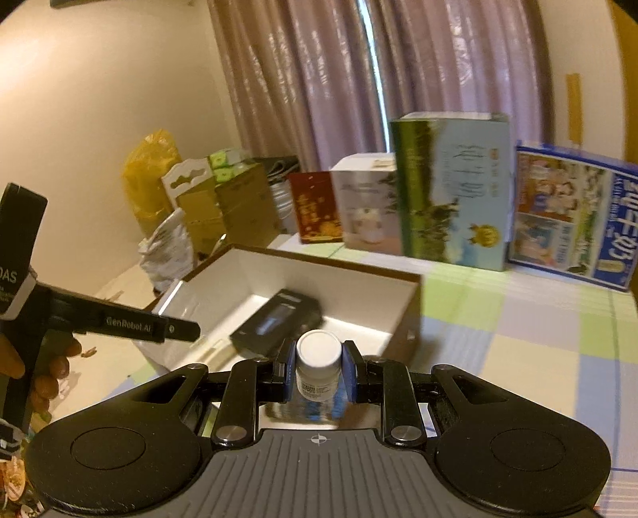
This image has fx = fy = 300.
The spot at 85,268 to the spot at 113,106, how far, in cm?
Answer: 89.6 cm or so.
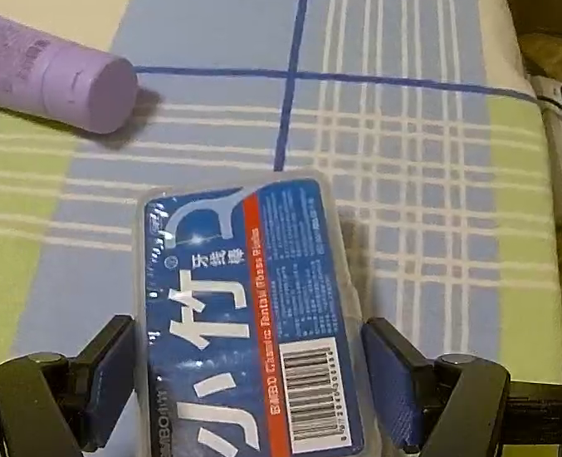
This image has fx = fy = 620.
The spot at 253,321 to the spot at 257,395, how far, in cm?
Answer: 1.6 cm or so.
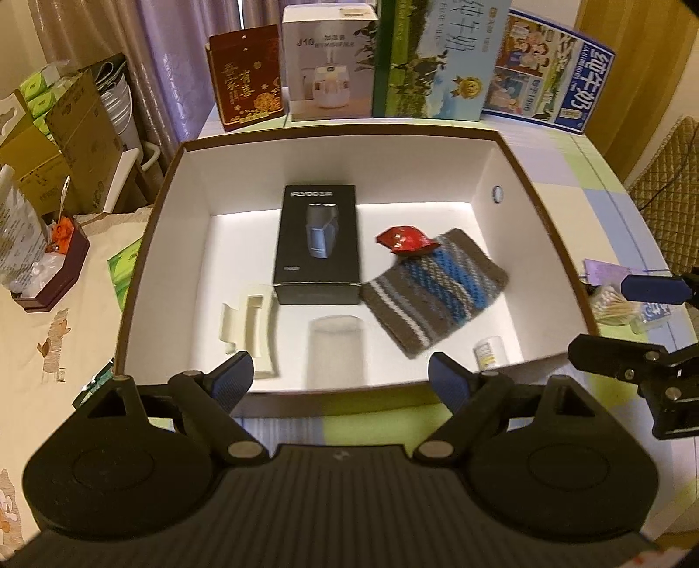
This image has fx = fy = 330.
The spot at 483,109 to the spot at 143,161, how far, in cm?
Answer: 145.3 cm or so.
